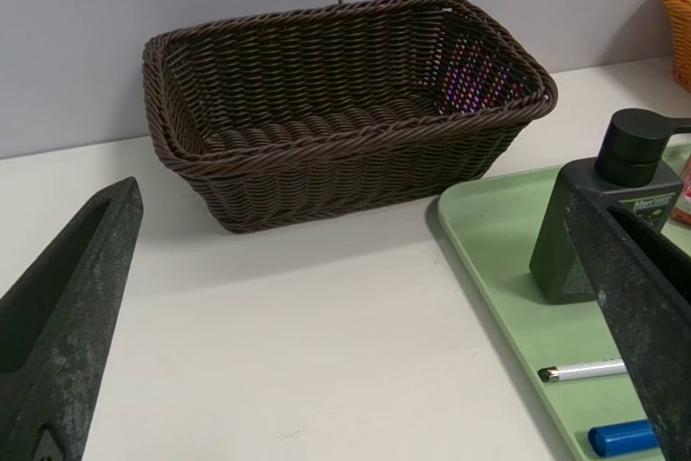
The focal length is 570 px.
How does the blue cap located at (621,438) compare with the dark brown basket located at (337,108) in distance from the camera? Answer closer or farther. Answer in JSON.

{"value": "closer"}

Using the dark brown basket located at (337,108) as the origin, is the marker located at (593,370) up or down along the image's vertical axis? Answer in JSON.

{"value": "down"}

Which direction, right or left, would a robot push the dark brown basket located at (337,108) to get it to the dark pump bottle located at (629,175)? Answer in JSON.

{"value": "right"}

